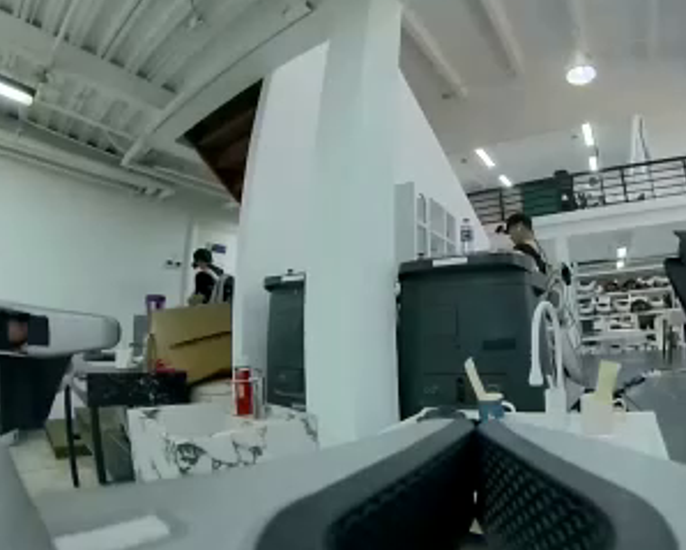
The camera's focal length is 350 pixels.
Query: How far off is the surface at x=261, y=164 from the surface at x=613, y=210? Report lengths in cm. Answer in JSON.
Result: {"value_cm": 556.5}
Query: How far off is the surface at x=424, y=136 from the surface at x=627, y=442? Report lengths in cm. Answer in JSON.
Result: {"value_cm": 327.1}
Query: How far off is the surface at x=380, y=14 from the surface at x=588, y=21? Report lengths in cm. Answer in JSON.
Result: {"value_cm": 512.8}
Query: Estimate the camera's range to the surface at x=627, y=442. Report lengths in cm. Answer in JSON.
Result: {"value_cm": 54.7}
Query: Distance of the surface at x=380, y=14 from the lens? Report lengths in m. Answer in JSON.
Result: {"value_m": 1.335}
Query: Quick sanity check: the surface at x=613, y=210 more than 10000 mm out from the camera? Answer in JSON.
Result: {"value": false}
